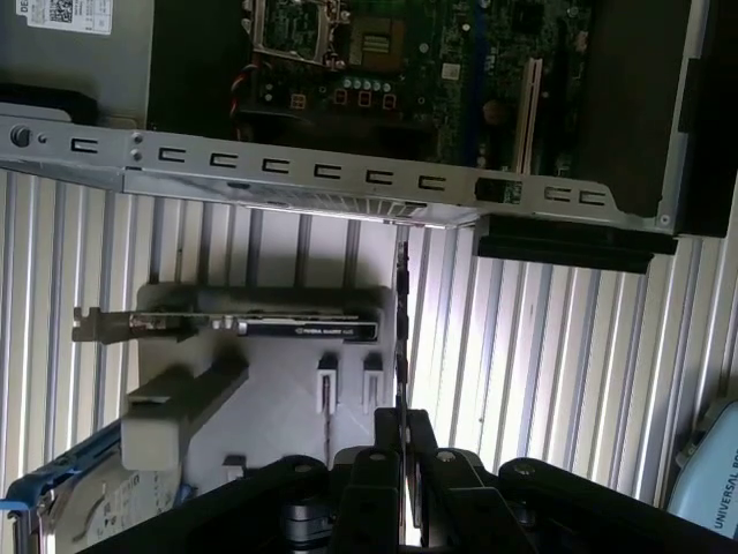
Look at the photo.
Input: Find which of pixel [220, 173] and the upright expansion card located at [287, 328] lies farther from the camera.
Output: The upright expansion card located at [287, 328] is deeper.
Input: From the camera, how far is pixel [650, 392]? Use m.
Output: About 0.377 meters from the camera.
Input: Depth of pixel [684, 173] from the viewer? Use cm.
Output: About 19.6 centimeters from the camera.
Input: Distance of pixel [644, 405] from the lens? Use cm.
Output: Close to 37.8 centimeters.
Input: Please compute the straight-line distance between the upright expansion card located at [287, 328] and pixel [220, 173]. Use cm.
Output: Close to 12.3 centimeters.
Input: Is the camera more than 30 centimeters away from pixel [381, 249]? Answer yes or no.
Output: yes
